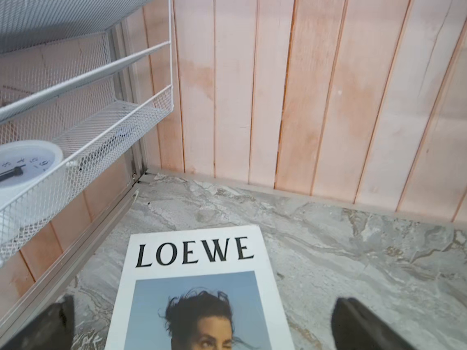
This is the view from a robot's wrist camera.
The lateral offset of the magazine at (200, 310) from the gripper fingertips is 0.1 in to the left.
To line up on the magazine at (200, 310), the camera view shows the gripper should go down.
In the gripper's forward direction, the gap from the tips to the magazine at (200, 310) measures 4.5 in.
